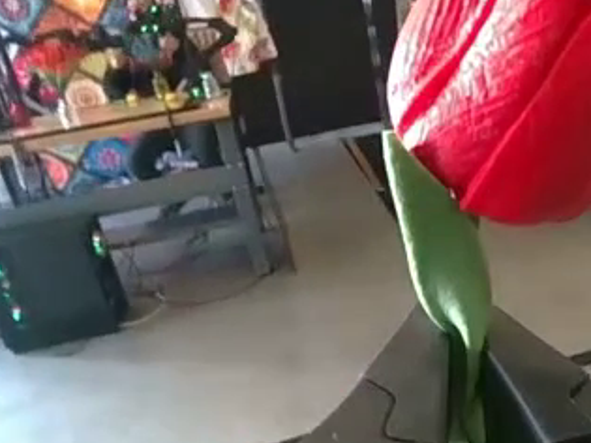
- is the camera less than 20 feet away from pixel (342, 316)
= Yes.
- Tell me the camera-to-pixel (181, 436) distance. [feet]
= 6.9
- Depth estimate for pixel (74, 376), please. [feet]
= 8.7
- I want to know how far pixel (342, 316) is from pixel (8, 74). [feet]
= 6.8
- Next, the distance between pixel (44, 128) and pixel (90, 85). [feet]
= 1.0
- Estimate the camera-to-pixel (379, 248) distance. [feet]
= 10.2
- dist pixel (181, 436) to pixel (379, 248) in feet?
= 4.6
